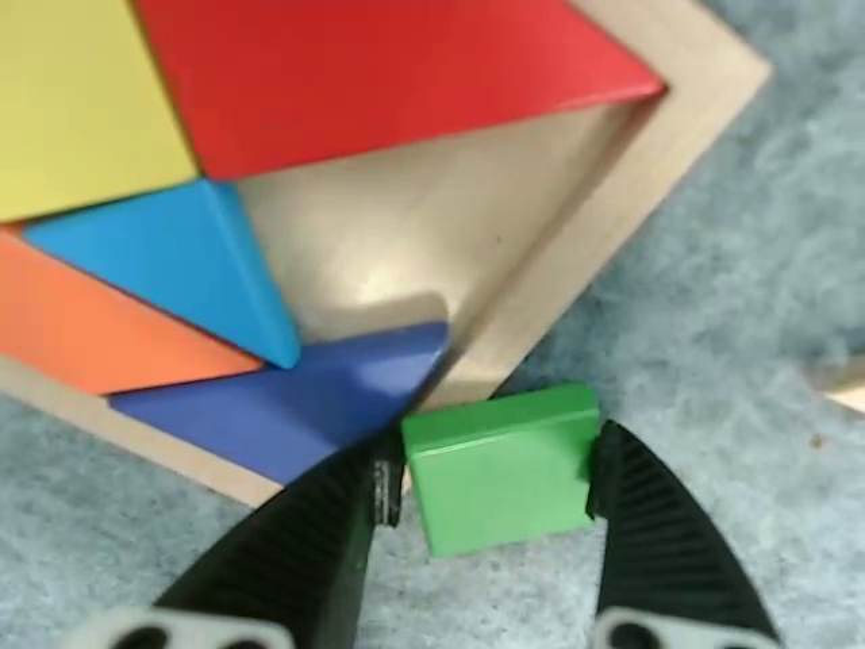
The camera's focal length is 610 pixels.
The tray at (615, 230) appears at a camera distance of 9 centimetres.
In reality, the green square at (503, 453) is 3 centimetres wide.
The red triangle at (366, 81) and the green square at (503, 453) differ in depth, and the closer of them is the red triangle.
